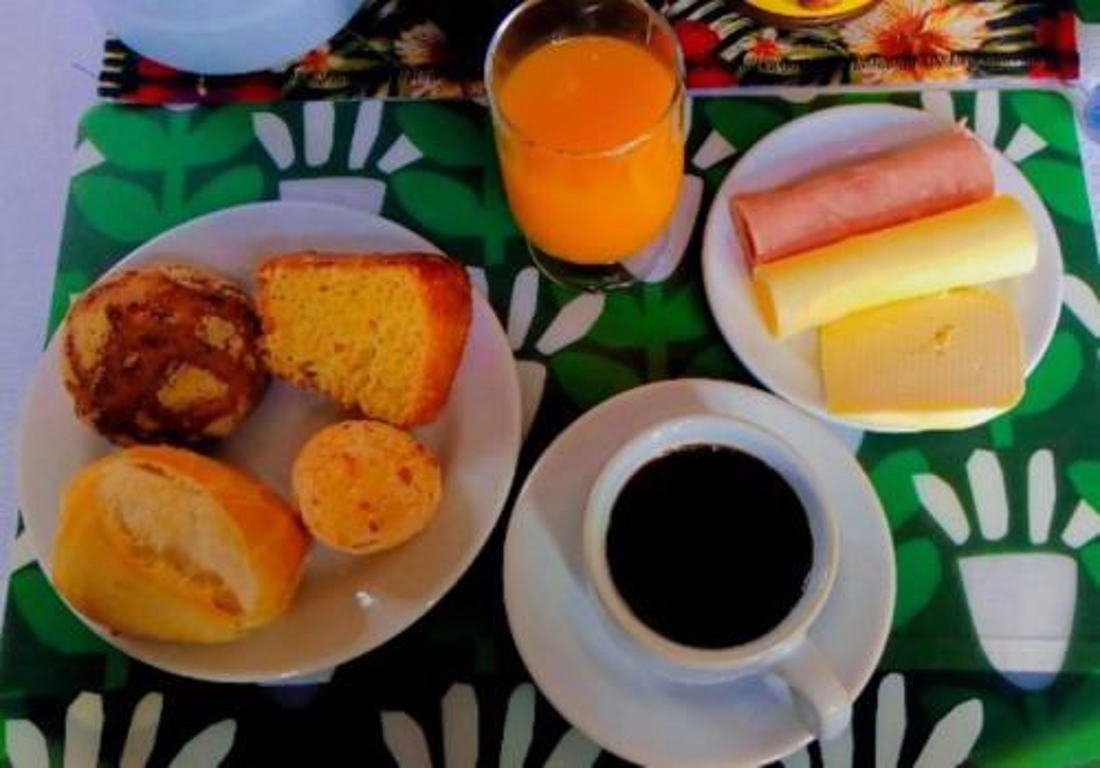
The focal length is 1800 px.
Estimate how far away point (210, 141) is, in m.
0.763
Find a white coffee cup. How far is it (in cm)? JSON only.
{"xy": [779, 639], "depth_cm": 59.7}
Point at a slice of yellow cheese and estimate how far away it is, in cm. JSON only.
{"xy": [896, 265], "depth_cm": 68.2}
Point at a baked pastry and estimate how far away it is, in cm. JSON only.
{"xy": [177, 546], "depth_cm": 63.5}
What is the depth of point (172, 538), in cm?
63.5
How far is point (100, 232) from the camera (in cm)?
74.7
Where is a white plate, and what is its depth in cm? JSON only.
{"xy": [273, 441], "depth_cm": 69.6}
